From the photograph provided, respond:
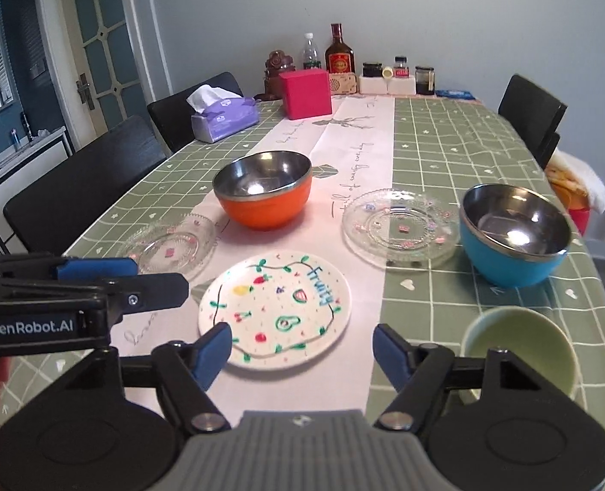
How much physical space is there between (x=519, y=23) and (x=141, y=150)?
4.066 ft

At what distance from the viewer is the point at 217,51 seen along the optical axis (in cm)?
107.9

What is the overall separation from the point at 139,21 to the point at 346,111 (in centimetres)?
108.2

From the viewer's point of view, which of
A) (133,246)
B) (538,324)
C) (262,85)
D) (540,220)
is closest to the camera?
(538,324)

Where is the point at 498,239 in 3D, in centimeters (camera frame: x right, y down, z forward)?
(21.0, -0.8, 30.0)

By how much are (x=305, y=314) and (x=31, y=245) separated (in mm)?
468

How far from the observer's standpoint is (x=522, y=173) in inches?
18.05

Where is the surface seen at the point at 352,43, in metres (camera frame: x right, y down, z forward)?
(0.173, -0.702, 0.950)

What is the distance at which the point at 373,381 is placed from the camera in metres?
0.235

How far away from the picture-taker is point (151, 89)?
1.247 m

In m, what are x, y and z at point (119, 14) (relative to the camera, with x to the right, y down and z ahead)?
(-0.936, -1.196, 1.125)

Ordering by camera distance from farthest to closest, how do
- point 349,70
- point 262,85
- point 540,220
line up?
point 262,85 → point 349,70 → point 540,220

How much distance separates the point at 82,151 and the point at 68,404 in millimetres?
674

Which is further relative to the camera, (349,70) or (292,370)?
(349,70)

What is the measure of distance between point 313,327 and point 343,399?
3.01 inches

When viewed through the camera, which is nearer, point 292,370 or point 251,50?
point 292,370

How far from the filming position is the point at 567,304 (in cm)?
24.9

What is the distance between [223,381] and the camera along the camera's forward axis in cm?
24.8

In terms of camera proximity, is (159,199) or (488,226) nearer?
(488,226)

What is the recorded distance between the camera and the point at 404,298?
11.68 inches

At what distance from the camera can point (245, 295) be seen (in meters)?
0.323

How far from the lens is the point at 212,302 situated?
0.311 metres

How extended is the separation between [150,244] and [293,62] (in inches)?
36.71
